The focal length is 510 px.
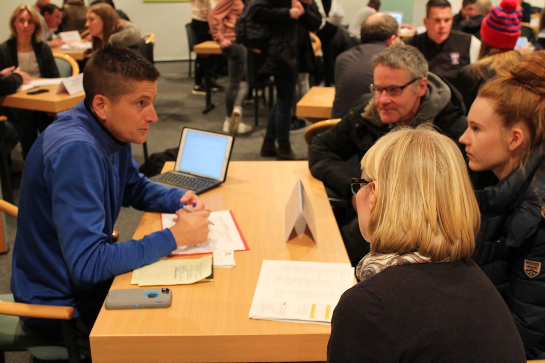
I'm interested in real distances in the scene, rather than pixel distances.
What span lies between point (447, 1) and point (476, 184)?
2.97 m

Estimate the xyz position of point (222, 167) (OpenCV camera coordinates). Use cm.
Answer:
(-21, -6, 214)

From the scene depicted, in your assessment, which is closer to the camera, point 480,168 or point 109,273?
point 109,273

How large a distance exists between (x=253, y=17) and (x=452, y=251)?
3.46m

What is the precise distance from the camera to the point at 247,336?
48.6 inches

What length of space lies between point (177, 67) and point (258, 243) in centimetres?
738

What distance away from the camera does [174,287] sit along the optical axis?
1416 millimetres

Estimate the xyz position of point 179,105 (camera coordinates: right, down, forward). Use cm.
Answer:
(-114, -93, 626)

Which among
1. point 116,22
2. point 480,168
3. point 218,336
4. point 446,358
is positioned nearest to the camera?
point 446,358

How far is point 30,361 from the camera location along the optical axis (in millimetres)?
2137

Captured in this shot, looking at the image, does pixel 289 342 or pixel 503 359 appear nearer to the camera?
pixel 503 359

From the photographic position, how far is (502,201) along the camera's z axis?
5.11 ft

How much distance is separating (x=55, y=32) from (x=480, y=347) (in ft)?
24.0

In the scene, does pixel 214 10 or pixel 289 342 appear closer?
pixel 289 342

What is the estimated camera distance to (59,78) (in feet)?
13.4

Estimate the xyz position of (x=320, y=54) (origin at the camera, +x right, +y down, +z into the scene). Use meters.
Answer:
(0.61, -1.60, 6.44)

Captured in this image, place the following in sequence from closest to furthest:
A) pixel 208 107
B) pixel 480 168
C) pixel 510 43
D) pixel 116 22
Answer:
pixel 480 168, pixel 510 43, pixel 116 22, pixel 208 107

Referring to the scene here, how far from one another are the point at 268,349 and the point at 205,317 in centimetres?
18

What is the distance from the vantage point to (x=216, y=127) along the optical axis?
5395mm

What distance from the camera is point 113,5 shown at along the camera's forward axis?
291 inches

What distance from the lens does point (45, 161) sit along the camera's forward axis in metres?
1.41

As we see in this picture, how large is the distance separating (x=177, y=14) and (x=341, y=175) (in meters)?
7.40

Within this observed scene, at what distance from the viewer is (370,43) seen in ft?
11.3
